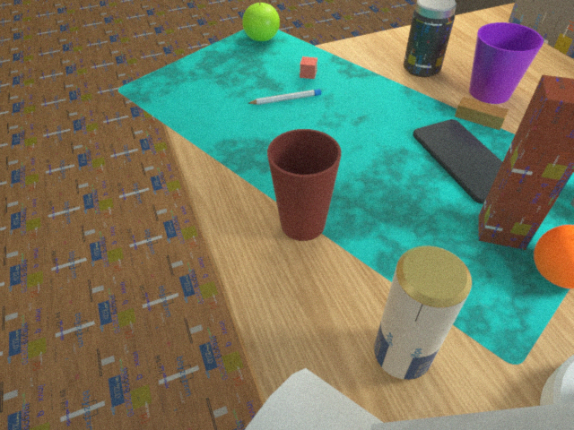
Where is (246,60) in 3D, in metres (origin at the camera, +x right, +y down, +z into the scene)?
(-0.071, -0.270, 0.785)

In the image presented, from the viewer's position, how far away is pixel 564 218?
1.741ft

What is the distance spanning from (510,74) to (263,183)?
15.35 inches

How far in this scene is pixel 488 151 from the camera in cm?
60.0

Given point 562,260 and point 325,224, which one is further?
point 325,224

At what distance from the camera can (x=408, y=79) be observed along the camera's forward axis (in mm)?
738

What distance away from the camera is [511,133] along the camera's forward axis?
639mm

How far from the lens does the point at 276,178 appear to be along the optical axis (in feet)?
1.46

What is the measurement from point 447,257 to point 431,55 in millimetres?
482

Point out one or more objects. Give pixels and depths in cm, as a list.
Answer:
- box (532,167): 42.1 cm
- phone (461,157): 59.4 cm
- cup (303,191): 44.1 cm
- jar (429,37): 68.4 cm

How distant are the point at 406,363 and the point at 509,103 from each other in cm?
49.2

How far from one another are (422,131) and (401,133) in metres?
0.03

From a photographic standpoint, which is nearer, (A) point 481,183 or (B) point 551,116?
(B) point 551,116

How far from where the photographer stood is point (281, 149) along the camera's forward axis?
0.47 m

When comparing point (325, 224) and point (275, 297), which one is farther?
point (325, 224)

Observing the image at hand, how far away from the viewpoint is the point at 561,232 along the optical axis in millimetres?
445

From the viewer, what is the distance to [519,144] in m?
0.42

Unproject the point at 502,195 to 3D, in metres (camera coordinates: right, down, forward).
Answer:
(0.218, -0.019, 0.454)
